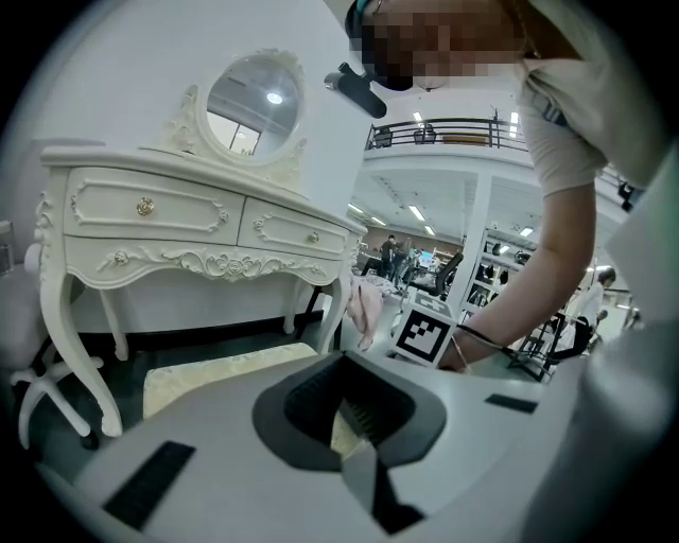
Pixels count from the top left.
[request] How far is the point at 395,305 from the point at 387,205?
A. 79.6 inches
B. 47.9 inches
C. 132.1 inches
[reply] C.
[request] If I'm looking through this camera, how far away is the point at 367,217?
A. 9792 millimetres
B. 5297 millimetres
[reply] B.
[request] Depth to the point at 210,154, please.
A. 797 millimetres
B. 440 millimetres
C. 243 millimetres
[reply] B.
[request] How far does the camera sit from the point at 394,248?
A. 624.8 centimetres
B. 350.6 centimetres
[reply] B.
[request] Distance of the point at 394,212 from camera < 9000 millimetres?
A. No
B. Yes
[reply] B.
